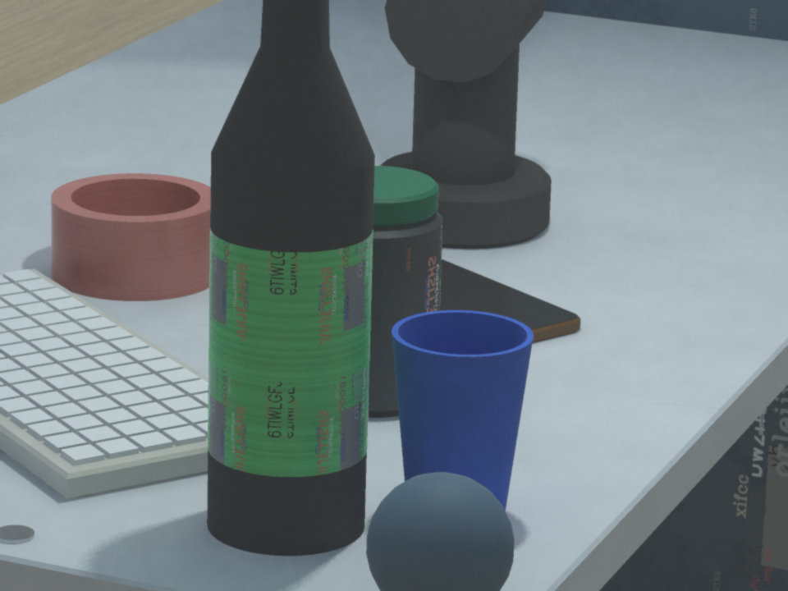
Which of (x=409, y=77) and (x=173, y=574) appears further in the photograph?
(x=409, y=77)

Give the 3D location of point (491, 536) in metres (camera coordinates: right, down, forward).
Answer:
(0.043, 0.106, 1.444)

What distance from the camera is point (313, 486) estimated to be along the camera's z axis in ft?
5.015

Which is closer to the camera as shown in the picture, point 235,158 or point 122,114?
point 235,158

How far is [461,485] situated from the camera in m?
1.452

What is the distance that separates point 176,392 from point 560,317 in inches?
10.42

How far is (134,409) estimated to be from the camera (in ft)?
5.478

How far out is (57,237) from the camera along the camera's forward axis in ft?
6.235

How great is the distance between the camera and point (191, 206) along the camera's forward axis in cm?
194.1

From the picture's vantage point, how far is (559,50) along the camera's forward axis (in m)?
2.478

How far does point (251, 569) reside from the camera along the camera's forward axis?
59.89 inches

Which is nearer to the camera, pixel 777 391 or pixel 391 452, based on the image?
pixel 391 452

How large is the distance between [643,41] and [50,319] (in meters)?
0.835

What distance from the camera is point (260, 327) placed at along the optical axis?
4.932 feet

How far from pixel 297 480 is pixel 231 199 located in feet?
0.450

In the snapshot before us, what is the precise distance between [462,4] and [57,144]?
364 millimetres

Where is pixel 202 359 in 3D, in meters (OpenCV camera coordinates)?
(-0.105, 0.035, 1.794)
